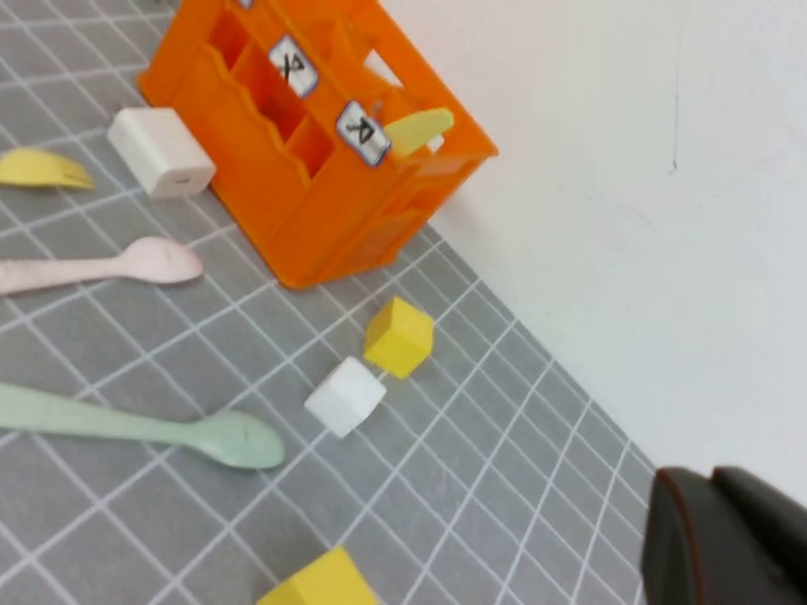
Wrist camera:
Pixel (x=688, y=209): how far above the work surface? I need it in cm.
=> 17.2 centimeters.
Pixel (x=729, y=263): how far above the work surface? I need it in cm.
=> 16.6 centimeters.
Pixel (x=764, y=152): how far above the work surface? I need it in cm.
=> 23.9 centimeters.
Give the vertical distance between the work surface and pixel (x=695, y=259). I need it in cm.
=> 14.9 centimeters.
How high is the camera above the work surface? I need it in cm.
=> 32.1 centimeters.
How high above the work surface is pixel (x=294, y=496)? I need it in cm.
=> 0.0 centimeters.
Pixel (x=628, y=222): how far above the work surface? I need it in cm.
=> 13.1 centimeters.
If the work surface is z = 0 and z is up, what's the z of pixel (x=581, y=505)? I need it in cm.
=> 0.0 centimeters.
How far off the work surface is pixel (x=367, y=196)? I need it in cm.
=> 9.6 centimeters.
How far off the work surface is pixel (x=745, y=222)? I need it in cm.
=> 19.6 centimeters.
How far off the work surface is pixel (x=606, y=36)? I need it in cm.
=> 21.7 centimeters.
